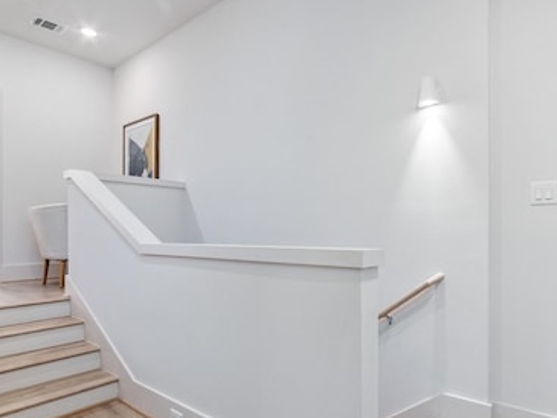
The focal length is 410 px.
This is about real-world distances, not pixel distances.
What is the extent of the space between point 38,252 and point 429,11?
450 centimetres

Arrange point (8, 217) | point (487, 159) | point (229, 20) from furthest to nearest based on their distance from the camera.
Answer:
point (8, 217), point (229, 20), point (487, 159)

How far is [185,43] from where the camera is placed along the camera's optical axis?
434 cm

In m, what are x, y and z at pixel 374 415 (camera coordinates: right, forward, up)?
(0.36, 1.45, -0.76)

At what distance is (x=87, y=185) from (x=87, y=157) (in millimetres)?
2357

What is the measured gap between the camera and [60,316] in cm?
317

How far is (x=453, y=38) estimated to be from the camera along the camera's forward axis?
2.29 m

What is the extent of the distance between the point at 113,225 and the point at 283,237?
120cm

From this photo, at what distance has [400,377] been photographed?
8.03ft

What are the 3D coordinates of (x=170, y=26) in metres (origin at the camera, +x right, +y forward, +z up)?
(-1.09, 4.41, 1.84)

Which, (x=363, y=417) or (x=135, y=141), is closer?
(x=363, y=417)

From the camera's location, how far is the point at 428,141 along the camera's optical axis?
92.7 inches

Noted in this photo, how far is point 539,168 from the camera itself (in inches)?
79.7

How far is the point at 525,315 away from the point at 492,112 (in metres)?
1.08

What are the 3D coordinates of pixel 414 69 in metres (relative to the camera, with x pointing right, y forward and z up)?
(0.82, 2.46, 0.82)

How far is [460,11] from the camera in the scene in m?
2.27

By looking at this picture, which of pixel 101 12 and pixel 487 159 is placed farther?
pixel 101 12

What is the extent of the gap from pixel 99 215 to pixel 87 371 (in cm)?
105

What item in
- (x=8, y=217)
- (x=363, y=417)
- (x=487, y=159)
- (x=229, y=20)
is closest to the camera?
(x=363, y=417)

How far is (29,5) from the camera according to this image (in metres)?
4.07

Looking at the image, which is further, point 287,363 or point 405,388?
point 405,388

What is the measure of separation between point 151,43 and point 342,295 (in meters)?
4.26

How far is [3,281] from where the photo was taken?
442cm
